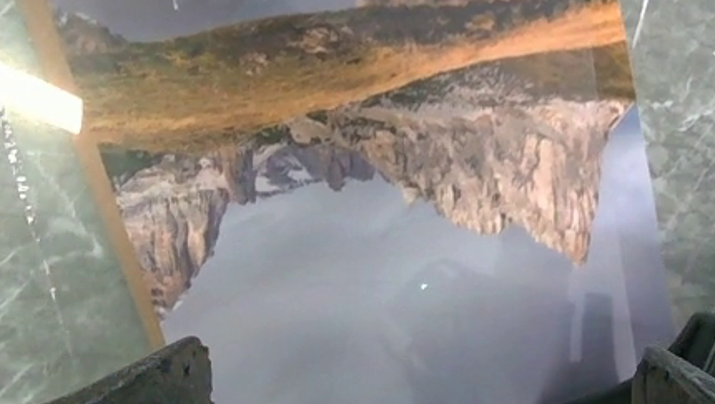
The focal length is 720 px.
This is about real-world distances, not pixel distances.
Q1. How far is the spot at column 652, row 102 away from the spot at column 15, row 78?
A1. Roughly 34.8 cm

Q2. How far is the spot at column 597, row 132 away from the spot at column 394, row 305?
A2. Roughly 16.4 cm

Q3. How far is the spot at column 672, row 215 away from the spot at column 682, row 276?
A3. Roughly 4.3 cm

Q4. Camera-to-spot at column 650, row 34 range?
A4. Roughly 43.9 cm

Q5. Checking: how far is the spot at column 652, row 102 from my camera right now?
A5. Roughly 44.2 cm

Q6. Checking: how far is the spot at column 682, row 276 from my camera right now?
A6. Roughly 45.6 cm

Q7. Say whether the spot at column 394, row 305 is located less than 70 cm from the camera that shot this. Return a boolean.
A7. True

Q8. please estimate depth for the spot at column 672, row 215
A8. Roughly 45.1 cm

